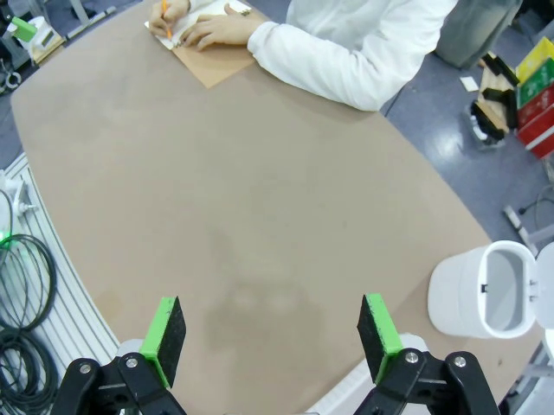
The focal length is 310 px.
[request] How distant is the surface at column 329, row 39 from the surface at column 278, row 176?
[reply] approximately 35.4 cm
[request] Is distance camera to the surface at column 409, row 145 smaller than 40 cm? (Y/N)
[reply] N
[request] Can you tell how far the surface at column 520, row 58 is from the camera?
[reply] approximately 200.5 cm
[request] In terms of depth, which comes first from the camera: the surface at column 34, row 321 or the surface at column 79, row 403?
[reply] the surface at column 79, row 403
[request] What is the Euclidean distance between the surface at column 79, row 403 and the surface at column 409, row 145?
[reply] approximately 58.7 cm
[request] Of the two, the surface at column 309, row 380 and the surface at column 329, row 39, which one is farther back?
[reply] the surface at column 329, row 39
